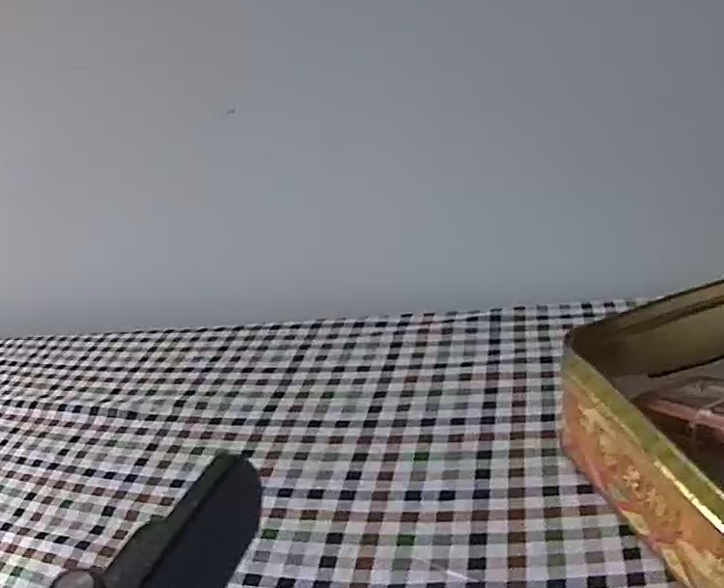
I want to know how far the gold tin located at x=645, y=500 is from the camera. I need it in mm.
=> Approx. 169 mm.
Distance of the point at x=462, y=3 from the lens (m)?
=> Approx. 0.301 m.
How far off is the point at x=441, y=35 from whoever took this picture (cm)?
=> Approx. 31.1 cm.
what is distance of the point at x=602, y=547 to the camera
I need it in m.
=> Approx. 0.187 m.
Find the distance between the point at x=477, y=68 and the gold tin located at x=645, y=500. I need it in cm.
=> Approx. 24.9 cm.
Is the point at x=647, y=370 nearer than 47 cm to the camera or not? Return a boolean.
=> True
